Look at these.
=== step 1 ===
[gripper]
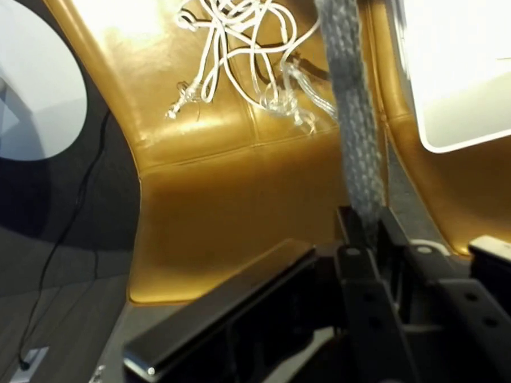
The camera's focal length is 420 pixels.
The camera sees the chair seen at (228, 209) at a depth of 0.623 meters.
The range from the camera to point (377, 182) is 0.155 meters.
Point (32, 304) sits 1.940 meters from the camera.
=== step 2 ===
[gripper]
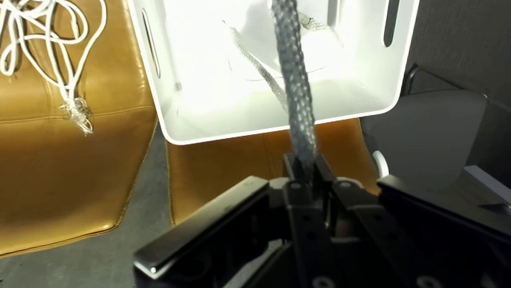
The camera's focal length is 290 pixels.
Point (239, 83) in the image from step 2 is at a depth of 0.581 meters.
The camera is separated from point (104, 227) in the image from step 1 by 1.786 meters.
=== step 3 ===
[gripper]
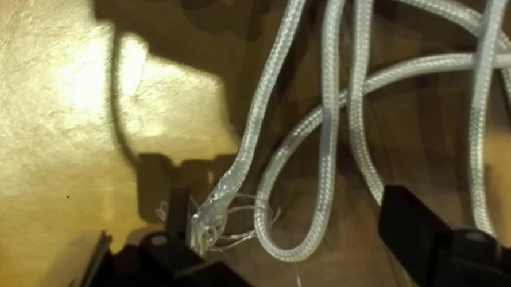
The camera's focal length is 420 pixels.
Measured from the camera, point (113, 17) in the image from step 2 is 0.507 meters away.
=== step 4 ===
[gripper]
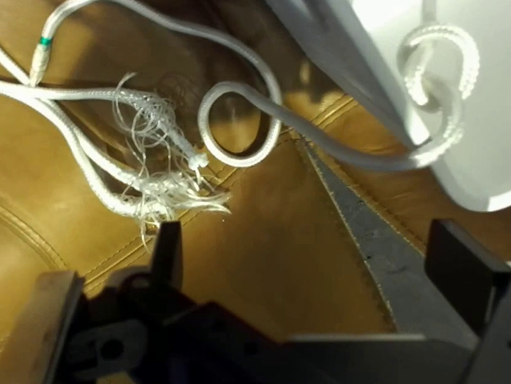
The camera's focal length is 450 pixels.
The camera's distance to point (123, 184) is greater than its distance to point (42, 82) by 0.042 meters.
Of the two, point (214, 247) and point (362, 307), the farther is point (214, 247).
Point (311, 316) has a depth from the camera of 0.227 meters.
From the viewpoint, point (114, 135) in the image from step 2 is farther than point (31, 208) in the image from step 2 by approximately 0.104 meters.
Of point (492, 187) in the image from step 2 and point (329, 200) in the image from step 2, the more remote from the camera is point (492, 187) in the image from step 2.
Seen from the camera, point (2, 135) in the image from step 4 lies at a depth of 0.285 meters.
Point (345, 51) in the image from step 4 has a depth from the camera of 0.151 meters.
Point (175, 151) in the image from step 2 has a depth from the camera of 0.525 meters.
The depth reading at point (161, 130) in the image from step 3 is 0.180 meters.
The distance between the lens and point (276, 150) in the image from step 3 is 0.181 meters.
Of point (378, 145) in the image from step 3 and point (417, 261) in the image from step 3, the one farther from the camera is point (378, 145) in the image from step 3.
